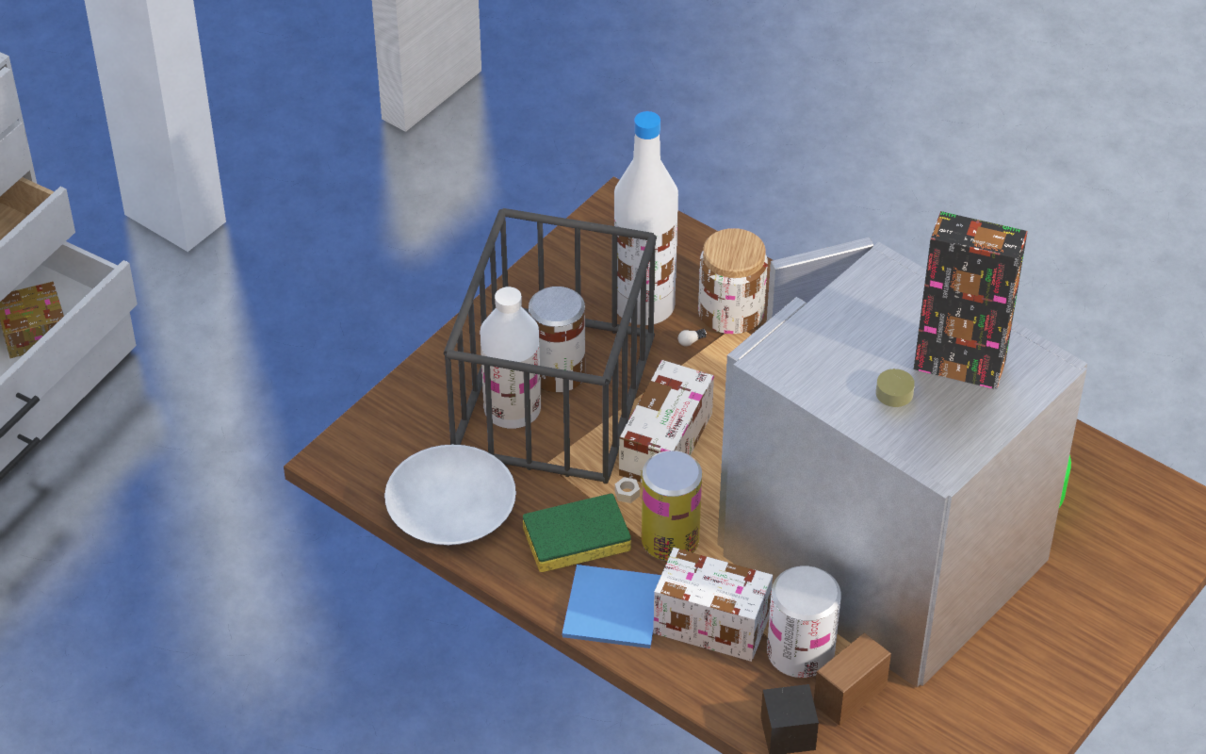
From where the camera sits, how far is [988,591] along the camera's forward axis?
2779 mm

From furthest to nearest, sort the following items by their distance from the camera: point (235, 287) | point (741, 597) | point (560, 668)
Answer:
point (235, 287), point (560, 668), point (741, 597)

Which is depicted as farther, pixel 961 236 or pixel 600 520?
pixel 600 520

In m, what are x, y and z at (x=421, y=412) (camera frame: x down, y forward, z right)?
(0.042, 3.046, -0.216)

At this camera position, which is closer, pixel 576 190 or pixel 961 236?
pixel 961 236

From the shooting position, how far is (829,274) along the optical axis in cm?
279.3

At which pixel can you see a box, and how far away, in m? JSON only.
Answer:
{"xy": [969, 299], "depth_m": 2.558}

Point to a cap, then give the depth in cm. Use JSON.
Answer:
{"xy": [895, 387], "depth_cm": 261.5}

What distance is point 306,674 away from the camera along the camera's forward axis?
12.234ft

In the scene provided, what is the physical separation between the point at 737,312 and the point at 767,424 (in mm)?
435

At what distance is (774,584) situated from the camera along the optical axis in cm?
272.5

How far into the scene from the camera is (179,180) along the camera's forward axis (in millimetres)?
4216

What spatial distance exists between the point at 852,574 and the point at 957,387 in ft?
0.792

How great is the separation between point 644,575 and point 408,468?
1.013ft

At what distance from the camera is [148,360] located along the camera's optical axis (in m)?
4.160

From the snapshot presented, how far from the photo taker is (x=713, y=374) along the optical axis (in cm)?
308.4

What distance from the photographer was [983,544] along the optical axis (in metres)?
2.684

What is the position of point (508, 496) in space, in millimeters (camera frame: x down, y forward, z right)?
(137, 2928, -109)

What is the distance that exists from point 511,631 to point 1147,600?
1.199 metres
